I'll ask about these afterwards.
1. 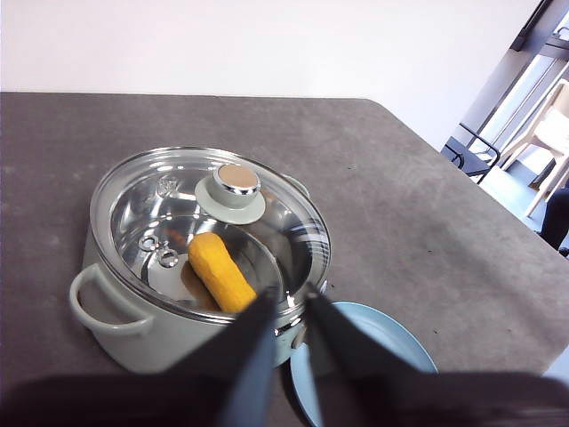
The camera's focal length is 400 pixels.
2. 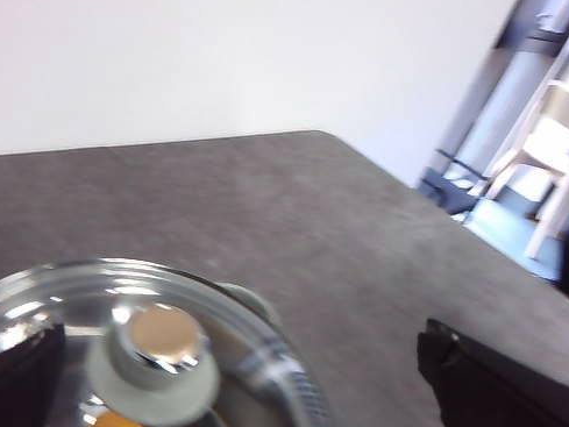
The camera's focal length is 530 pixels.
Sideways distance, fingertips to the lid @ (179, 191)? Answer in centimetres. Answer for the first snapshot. left: 13
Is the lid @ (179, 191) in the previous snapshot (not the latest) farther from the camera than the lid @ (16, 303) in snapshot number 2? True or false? true
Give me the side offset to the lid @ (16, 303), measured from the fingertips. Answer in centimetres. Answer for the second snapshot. left: 15
